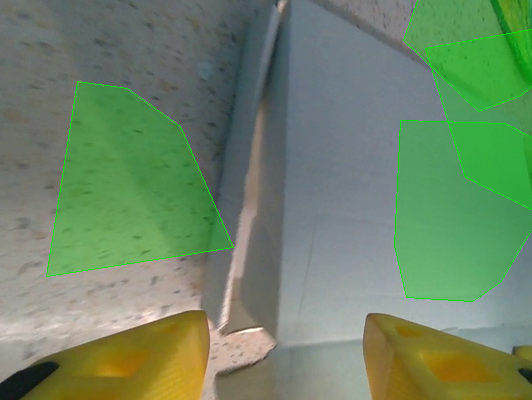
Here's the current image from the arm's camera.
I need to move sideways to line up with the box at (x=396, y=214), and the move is 4.7 centimetres to the right.
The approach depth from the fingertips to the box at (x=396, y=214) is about 6.2 centimetres.
